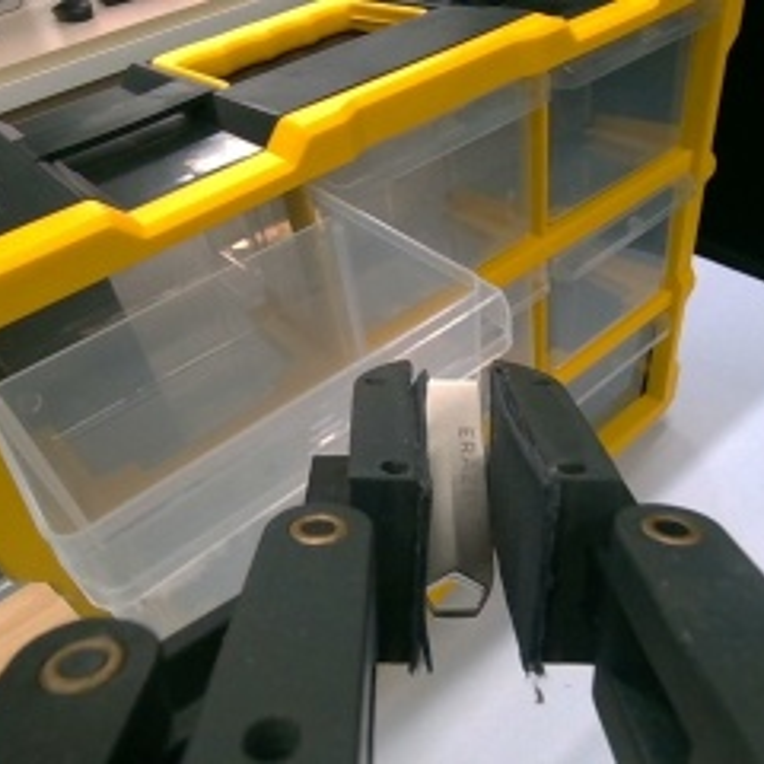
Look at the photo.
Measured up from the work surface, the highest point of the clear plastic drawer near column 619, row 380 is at 9.7 cm.
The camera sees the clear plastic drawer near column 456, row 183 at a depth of 28.8 cm.
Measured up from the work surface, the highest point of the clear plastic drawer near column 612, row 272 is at 19.1 cm.
